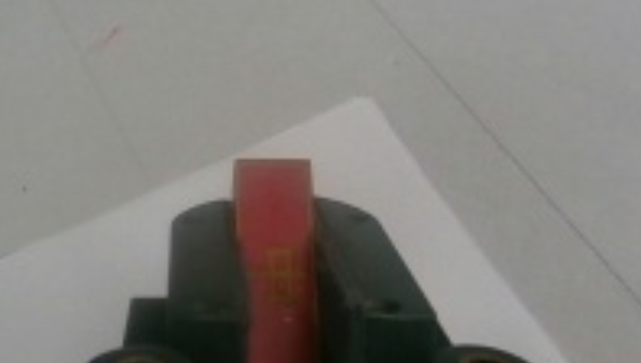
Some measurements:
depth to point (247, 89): 8 inches
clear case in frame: no
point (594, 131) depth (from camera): 8 inches
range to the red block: 4 inches
